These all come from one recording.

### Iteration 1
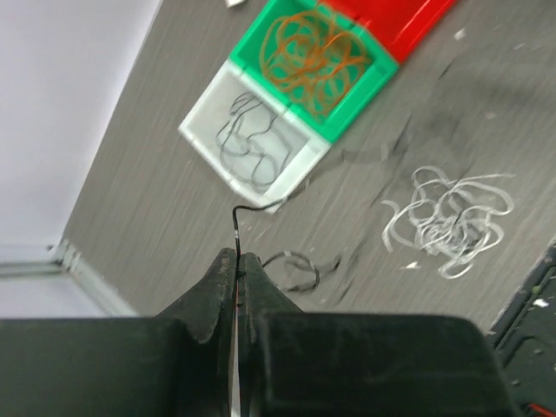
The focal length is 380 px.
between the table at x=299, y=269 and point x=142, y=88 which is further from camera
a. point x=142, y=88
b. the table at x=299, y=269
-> a
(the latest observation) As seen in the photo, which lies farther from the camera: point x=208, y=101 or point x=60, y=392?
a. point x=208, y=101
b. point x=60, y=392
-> a
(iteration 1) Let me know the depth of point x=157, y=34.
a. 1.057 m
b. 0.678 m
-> b

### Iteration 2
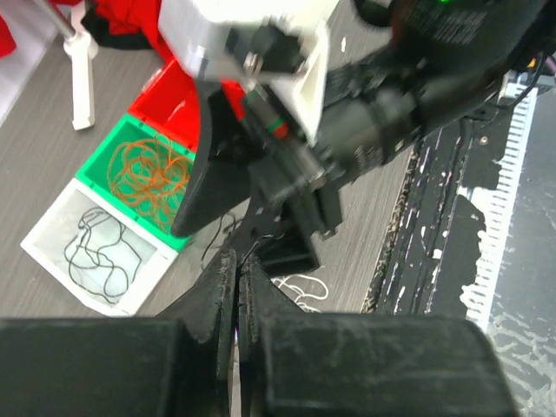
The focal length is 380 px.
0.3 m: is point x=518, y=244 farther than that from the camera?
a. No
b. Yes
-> b

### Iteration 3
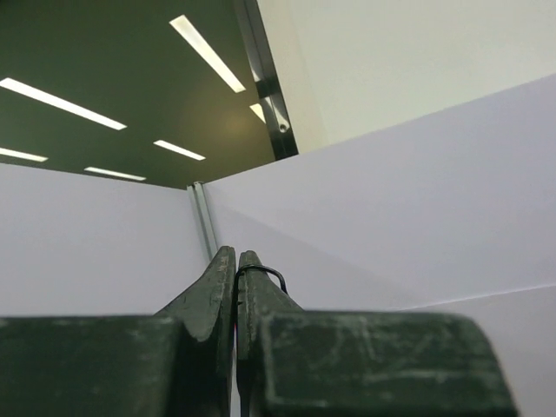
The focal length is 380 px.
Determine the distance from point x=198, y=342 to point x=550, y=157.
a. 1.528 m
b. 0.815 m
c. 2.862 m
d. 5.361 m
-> b
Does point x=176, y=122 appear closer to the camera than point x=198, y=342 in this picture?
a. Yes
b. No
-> b

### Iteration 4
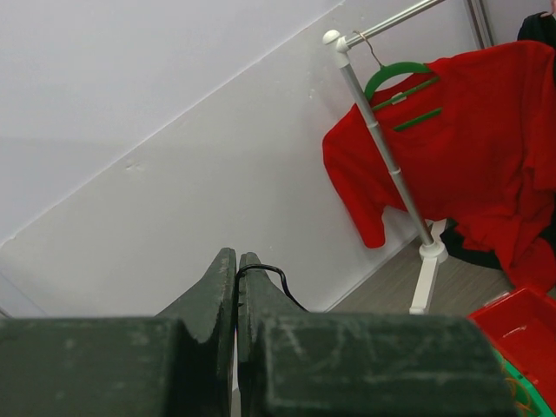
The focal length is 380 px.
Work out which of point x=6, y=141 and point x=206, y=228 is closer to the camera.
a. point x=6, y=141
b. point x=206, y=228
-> a
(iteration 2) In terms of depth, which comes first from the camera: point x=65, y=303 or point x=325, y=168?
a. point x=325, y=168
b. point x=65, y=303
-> a
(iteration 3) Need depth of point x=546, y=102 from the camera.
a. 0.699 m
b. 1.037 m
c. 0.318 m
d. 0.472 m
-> a
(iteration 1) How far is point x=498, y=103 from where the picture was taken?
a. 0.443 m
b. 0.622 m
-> a
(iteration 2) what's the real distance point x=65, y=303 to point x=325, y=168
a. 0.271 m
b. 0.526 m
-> b
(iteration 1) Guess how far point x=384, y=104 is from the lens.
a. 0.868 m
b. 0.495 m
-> b
